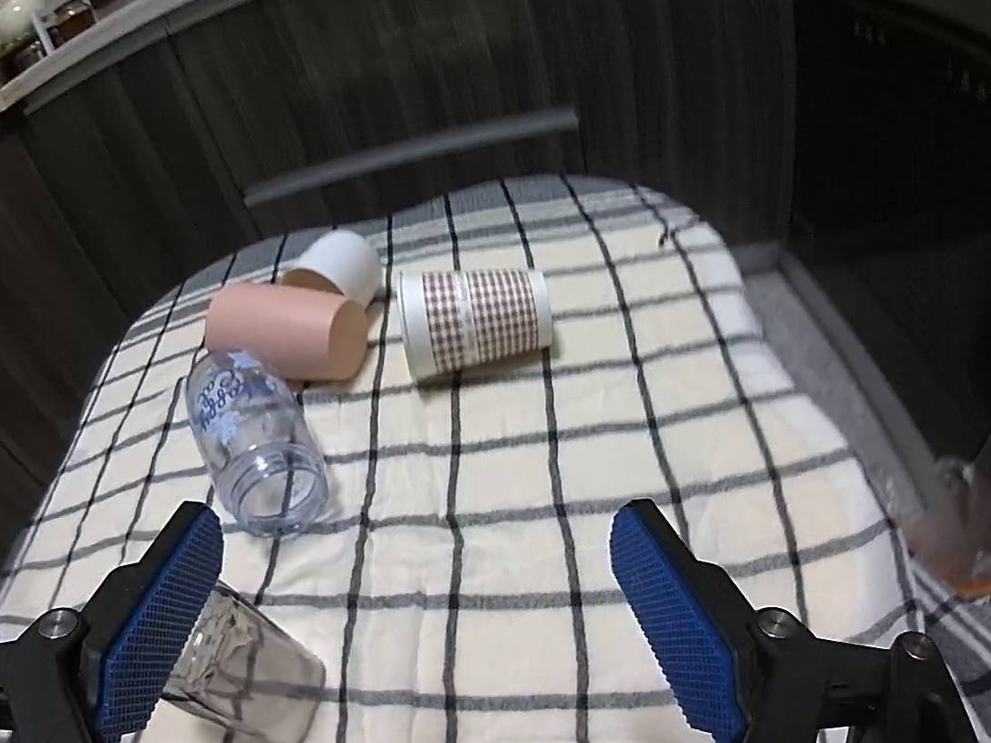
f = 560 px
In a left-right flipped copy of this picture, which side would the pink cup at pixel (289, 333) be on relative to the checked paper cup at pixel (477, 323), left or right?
right
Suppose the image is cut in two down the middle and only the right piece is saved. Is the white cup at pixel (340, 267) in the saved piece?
no
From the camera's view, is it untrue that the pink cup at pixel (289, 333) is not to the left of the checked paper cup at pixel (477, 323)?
yes
